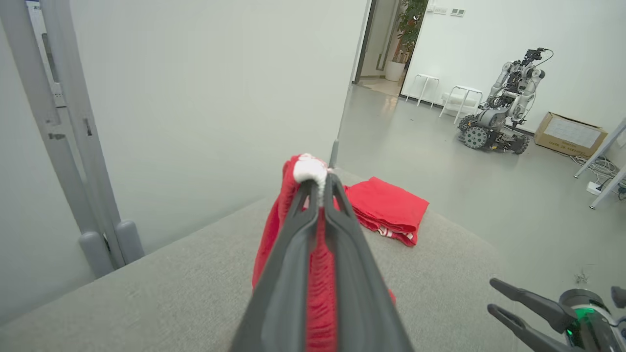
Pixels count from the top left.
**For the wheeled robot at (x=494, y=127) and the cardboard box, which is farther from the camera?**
cardboard box

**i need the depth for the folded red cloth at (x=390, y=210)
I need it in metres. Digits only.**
0.506

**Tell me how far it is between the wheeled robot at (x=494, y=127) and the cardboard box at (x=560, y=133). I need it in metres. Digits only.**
1.343

